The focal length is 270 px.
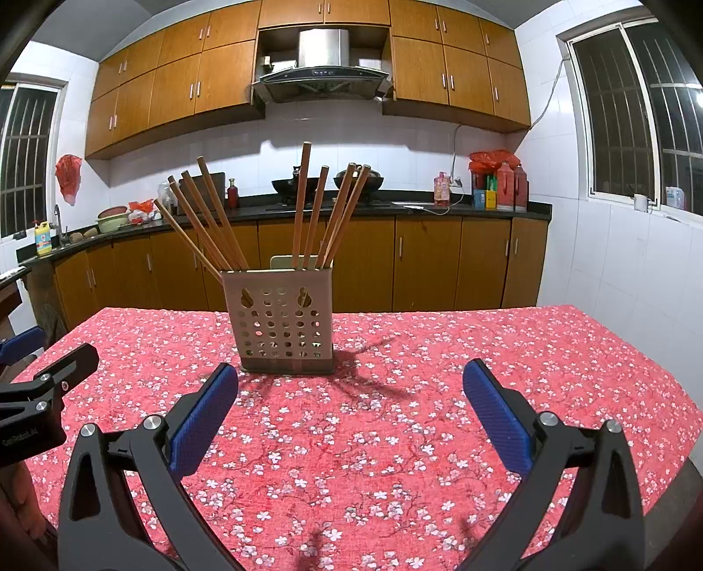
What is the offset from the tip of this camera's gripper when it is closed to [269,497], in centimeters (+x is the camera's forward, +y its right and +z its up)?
(3.9, -6.9, -14.1)

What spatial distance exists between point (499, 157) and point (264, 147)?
5.902ft

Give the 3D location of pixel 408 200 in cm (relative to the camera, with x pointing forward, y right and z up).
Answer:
(196.6, 43.6, 64.2)

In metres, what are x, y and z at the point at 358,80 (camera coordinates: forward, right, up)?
(1.339, 0.048, 1.281)

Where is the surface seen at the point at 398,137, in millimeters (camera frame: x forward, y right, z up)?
(1820, 358, 1123)

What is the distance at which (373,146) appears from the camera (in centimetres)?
183.2

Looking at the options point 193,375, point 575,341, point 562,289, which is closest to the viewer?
point 193,375

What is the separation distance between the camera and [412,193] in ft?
6.399

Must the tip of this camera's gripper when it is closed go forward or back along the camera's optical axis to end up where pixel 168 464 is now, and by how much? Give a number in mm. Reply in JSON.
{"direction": "back", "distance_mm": 79}

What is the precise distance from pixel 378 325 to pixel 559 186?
1.811 m

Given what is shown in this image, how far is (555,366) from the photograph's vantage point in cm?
31.6

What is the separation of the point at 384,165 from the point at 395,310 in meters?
1.077

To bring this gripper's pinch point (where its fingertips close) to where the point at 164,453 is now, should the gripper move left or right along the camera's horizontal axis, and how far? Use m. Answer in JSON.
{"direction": "left", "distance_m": 0.055}

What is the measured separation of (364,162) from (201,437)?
6.698 ft

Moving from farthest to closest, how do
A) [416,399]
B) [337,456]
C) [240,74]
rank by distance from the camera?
[240,74], [416,399], [337,456]

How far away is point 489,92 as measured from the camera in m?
1.390

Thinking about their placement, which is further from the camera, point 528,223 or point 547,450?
point 528,223

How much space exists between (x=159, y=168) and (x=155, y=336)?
82.91 inches

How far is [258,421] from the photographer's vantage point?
0.253m

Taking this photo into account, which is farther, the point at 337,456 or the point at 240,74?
the point at 240,74

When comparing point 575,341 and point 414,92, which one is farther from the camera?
point 414,92

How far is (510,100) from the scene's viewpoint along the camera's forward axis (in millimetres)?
1412

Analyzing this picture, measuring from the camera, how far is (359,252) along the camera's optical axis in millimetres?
1502

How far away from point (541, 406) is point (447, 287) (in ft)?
4.669

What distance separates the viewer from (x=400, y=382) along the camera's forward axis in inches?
12.72

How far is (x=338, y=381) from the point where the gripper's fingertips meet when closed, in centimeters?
21.7

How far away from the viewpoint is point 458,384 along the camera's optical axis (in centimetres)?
31.0
